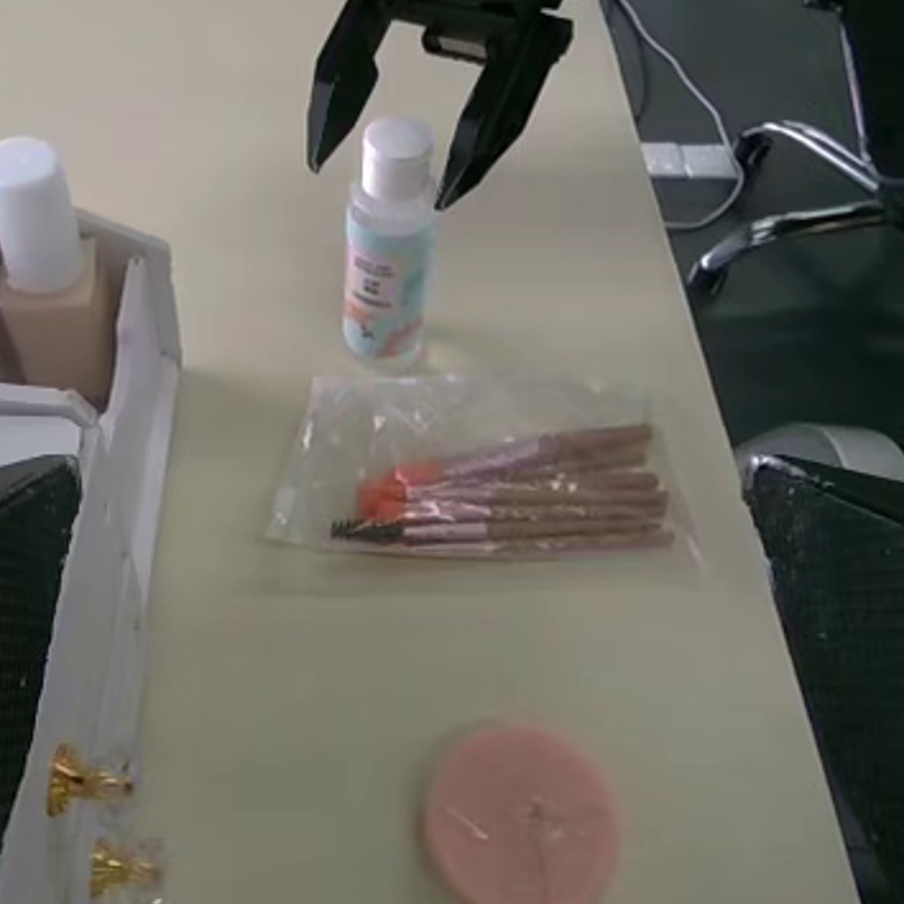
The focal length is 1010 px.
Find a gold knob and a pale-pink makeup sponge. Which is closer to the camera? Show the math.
Gold knob: at (72, 780), depth ≈ 20.5 cm
Pale-pink makeup sponge: at (522, 821), depth ≈ 28.0 cm
Depths: 20.5 < 28.0
Answer: gold knob
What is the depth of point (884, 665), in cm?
7.8
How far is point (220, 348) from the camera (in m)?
0.41
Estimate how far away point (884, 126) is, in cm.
106.6
